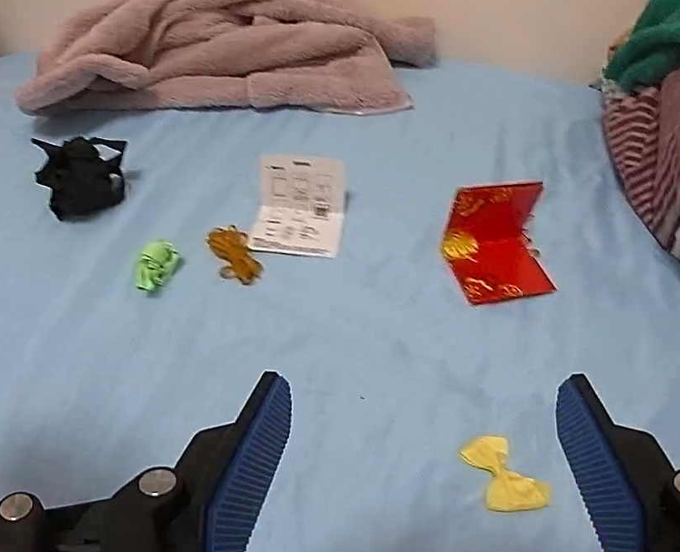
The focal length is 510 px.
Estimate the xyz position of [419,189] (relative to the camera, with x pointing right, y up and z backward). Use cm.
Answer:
(8.7, 9.5, -55.1)

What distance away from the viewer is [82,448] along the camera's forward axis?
1.126 ft

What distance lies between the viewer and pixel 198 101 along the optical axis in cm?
67.7

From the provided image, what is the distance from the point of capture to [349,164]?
0.58 metres

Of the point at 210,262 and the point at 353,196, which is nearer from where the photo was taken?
the point at 210,262

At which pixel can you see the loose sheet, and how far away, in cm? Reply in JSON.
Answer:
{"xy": [318, 222], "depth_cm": 51.5}

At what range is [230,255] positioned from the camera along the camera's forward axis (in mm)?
467

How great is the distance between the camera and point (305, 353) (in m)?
0.41

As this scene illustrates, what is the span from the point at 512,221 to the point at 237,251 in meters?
0.26

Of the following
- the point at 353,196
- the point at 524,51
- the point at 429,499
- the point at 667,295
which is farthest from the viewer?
the point at 524,51

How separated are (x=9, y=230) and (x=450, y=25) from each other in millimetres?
737

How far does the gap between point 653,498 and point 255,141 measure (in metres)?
0.61

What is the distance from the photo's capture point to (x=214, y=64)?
68.4 cm

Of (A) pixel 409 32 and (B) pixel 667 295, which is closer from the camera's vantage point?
(B) pixel 667 295

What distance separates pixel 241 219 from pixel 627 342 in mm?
392

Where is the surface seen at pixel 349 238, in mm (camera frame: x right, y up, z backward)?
(9, 36, -497)

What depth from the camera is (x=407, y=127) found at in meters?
0.64

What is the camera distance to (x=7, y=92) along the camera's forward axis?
2.691 ft

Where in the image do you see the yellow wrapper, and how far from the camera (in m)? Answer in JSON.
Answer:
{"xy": [504, 474], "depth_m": 0.321}
